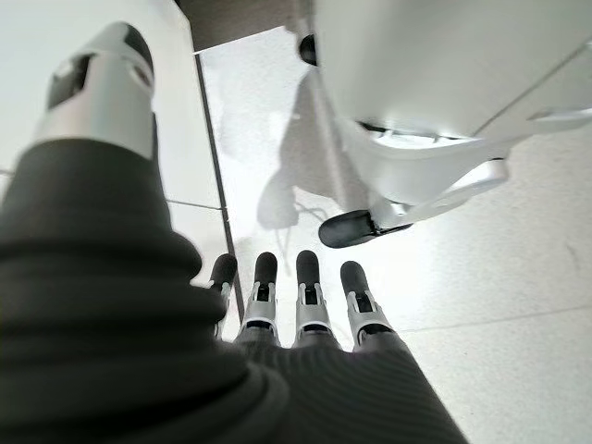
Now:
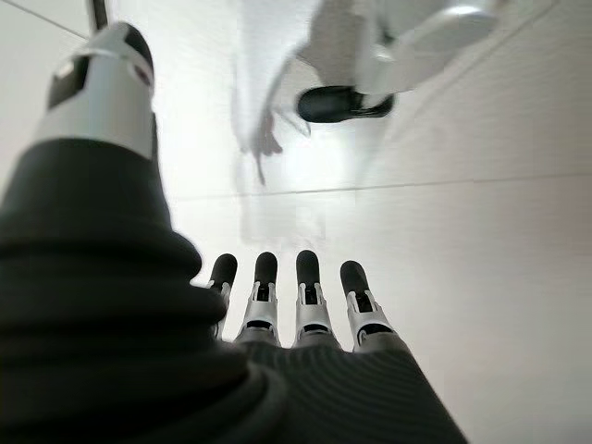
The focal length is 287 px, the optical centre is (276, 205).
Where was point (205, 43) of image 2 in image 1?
[308, 204]
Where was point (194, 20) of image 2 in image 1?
[296, 187]
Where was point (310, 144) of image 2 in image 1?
[431, 285]
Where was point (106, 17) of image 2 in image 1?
[225, 197]
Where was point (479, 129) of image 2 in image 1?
out of view
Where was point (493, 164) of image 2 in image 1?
out of view
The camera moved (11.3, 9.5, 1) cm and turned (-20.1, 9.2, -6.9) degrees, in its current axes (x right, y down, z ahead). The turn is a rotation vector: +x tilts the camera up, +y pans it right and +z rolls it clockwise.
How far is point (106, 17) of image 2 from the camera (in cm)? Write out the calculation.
Same point in image 1: (225, 197)
Lens distortion: too large to triangulate
Estimated depth ~ 51.5 cm
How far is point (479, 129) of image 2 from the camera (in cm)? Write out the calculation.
Same point in image 1: out of view, so can't triangulate
Estimated depth ~ 60.4 cm
